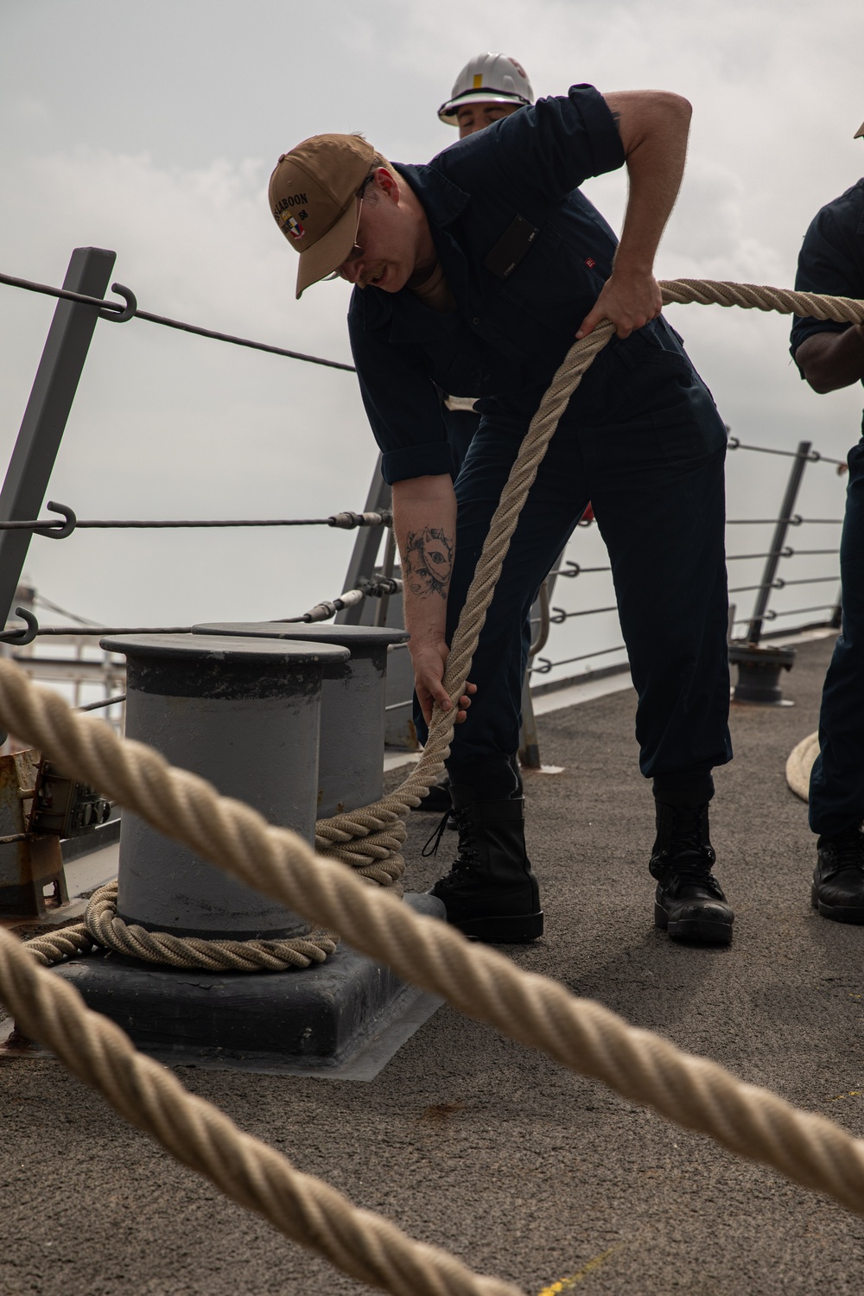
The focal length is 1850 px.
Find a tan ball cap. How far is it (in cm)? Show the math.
Pixel: (320, 200)
Edge pixels: (298, 295), (331, 135)
Apparent span = sqrt((331 - 298)**2 + (295 - 135)**2) = 163 px
Actual span ~ 24.2 cm
Distance = focal length * actual span / apparent span = 1850 * 24.2 / 163 = 274.7 cm
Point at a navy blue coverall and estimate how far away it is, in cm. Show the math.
Pixel: (592, 443)
Edge pixels: (478, 132), (654, 785)
Apparent span = sqrt((654 - 478)**2 + (785 - 132)**2) = 676 px
Actual span ~ 112.2 cm
Distance = focal length * actual span / apparent span = 1850 * 112.2 / 676 = 307.1 cm
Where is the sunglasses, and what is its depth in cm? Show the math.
Pixel: (354, 246)
Edge pixels: (342, 277), (370, 175)
Apparent span = sqrt((370 - 342)**2 + (277 - 175)**2) = 106 px
Actual span ~ 16.1 cm
Distance = focal length * actual span / apparent span = 1850 * 16.1 / 106 = 281.0 cm
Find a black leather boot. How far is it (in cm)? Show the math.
Pixel: (490, 873)
Edge pixels: (469, 790), (503, 943)
Apparent span = sqrt((503 - 469)**2 + (943 - 790)**2) = 157 px
Actual span ~ 25.9 cm
Distance = focal length * actual span / apparent span = 1850 * 25.9 / 157 = 305.2 cm
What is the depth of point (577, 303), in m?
2.986
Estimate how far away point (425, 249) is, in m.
2.912
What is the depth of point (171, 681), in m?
2.568
